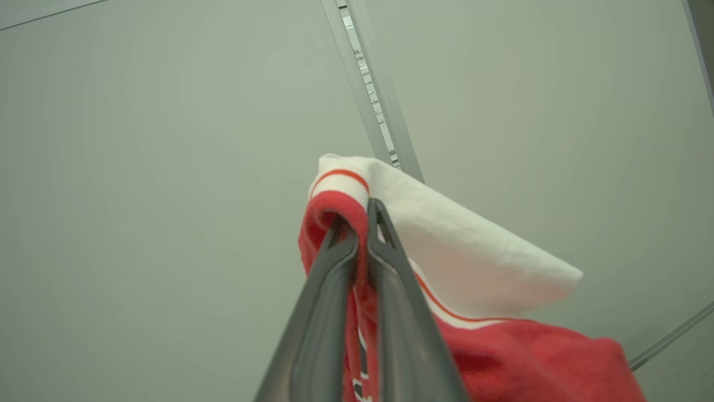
(1) distance from camera to the spot at column 105, row 163 in centimeters? Tell me briefly.
Solution: From the viewpoint of this photo, the spot at column 105, row 163 is 49.3 centimeters away.
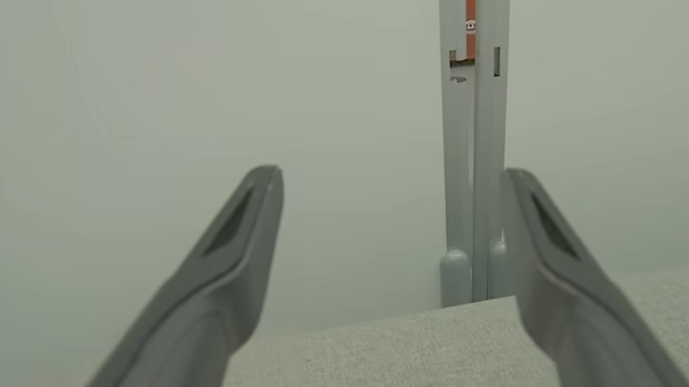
(2) distance from camera to the spot at column 239, row 259 in centimeters? Tell me briefly.
Solution: From the viewpoint of this photo, the spot at column 239, row 259 is 8.2 centimeters away.
